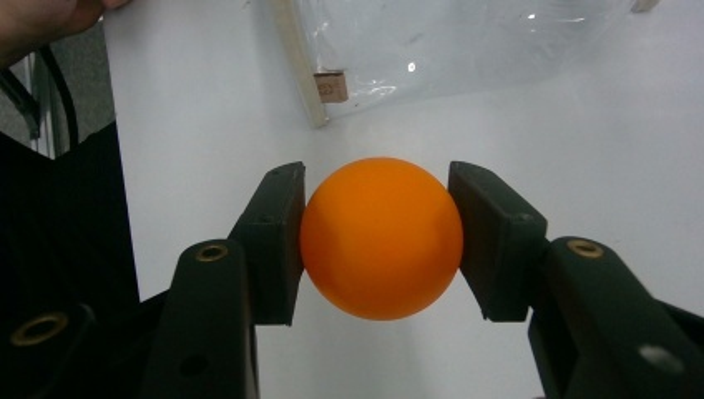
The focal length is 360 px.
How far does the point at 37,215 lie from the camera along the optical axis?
416mm

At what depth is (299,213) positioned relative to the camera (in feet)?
0.33

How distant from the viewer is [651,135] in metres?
0.22

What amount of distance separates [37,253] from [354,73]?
40.4 centimetres

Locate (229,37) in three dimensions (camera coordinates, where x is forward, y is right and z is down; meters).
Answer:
(0.291, -0.098, -0.131)

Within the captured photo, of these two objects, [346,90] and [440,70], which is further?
[440,70]

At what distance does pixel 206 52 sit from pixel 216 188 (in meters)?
0.12

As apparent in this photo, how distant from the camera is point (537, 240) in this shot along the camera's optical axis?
0.249 feet

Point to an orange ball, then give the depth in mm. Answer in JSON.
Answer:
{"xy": [379, 238], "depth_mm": 87}

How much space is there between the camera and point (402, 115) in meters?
0.26

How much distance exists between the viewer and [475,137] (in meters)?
0.24

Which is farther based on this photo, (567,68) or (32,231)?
(32,231)

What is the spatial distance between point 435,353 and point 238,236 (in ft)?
0.63

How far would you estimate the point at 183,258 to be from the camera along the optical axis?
2.81 inches

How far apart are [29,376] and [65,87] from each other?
1.683 feet

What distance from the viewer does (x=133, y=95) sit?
0.986 ft

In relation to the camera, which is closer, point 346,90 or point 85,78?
point 346,90

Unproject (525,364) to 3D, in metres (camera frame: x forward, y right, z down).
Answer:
(0.219, 0.107, 0.101)
